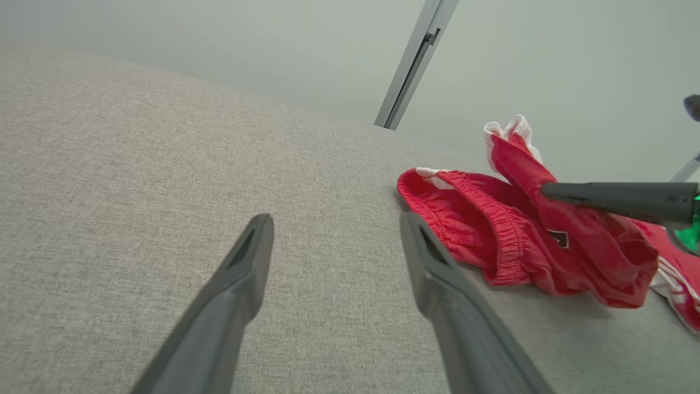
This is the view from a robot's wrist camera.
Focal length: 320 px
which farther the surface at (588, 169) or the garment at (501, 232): the surface at (588, 169)
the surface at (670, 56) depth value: 0.611 m
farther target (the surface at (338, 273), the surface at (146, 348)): the surface at (338, 273)
